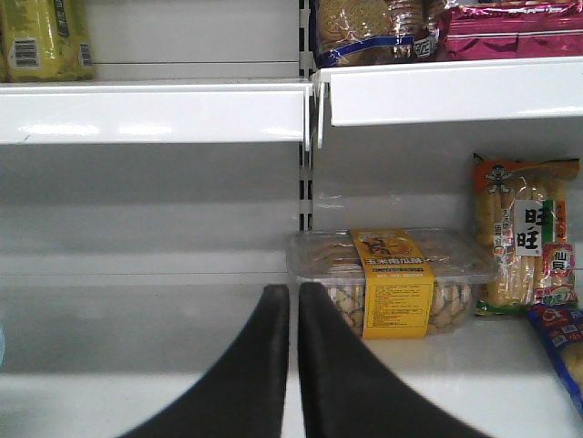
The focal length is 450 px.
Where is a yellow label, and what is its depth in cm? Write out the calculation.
Pixel: (397, 271)
Opposite edges: (366, 286), (433, 277)
Apparent size = sqrt((433 - 366)^2 + (286 - 277)^2) = 68 px
Real size ≈ 7.3 cm
Depth = focal length * real size / apparent size = 450 * 7.3 / 68 = 48.3 cm
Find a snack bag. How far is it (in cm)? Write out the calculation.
Pixel: (521, 209)
Opposite edges: (523, 310), (526, 161)
Apparent size = sqrt((526 - 523)^2 + (310 - 161)^2) = 149 px
Real size ≈ 18.7 cm
Depth = focal length * real size / apparent size = 450 * 18.7 / 149 = 56.5 cm
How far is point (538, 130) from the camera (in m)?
0.60
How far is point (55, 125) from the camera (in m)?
0.25
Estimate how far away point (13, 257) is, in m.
0.67
